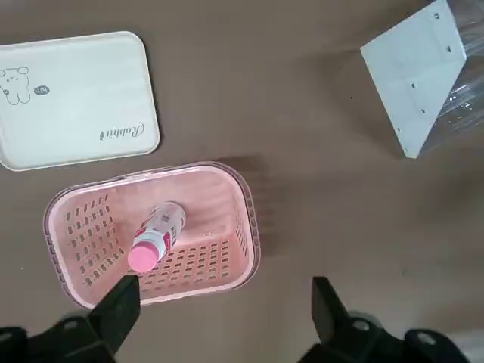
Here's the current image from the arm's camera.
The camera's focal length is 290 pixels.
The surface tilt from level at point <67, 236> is 85°.
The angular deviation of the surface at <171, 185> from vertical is 90°.
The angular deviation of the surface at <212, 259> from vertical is 5°.
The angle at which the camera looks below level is 80°.
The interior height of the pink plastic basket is 17.2 centimeters.
